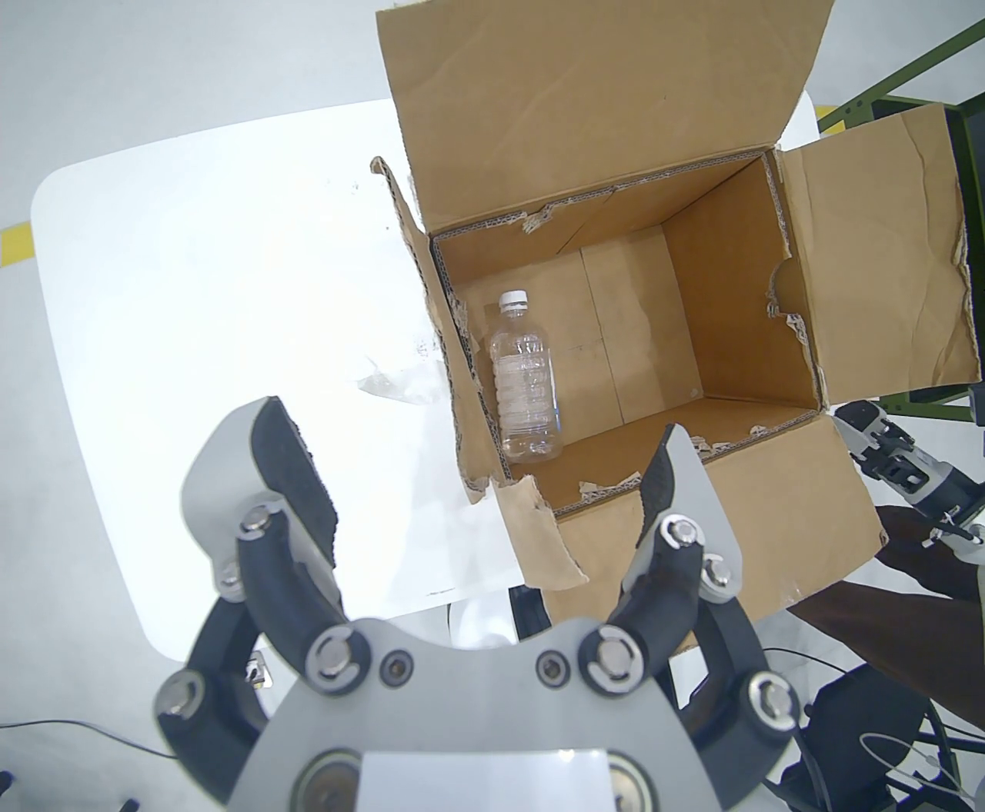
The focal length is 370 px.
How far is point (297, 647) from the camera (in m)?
0.06
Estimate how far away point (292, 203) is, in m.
0.39
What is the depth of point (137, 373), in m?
0.39
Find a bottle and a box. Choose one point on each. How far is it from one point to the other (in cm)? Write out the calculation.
Bottle: pixel (527, 379), depth ≈ 38.8 cm
Box: pixel (585, 101), depth ≈ 21.5 cm
Offset in the image plane ≈ 15.8 cm
Depth offset = 38.8 − 21.5 = 17.3 cm
Straight-line distance = √(offset in the image plane² + depth offset²) = √(15.8² + 17.3²) = 23.4 cm
